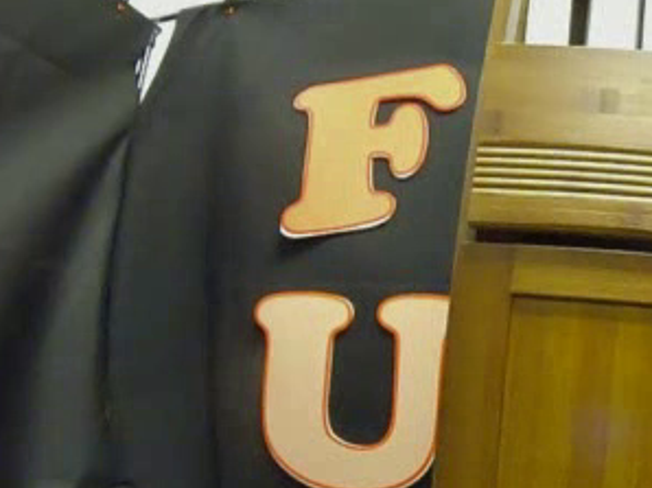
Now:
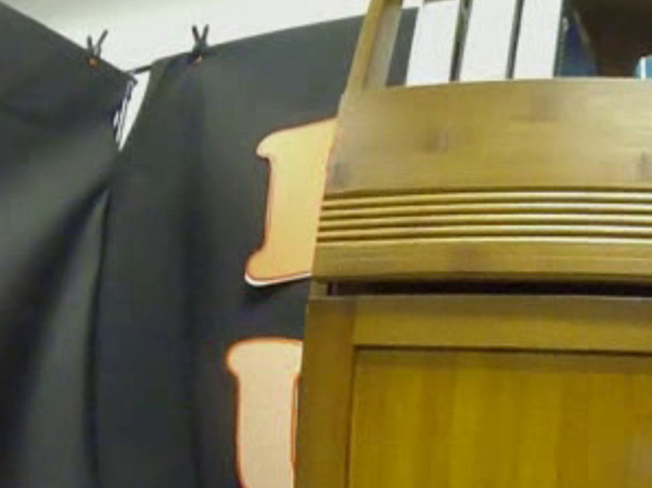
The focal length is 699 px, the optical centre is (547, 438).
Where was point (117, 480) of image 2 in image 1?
[128, 436]
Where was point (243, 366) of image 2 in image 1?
[273, 320]
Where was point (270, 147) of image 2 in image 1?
[307, 101]
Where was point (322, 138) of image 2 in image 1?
[367, 95]
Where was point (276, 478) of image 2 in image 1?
[300, 436]
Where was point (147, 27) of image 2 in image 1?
out of view
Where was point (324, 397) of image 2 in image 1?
[480, 342]
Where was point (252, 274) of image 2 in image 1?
[288, 227]
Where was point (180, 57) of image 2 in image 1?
[210, 8]
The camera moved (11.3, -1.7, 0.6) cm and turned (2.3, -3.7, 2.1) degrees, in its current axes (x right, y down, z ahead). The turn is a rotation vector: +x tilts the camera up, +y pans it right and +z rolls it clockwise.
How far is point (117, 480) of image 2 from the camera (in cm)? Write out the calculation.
In image 1: (128, 436)
Lens distortion: too large to triangulate
Estimated depth ≈ 98.9 cm
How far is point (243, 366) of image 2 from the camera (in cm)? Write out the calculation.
In image 1: (273, 320)
Lens distortion: too large to triangulate
Estimated depth ≈ 100.0 cm
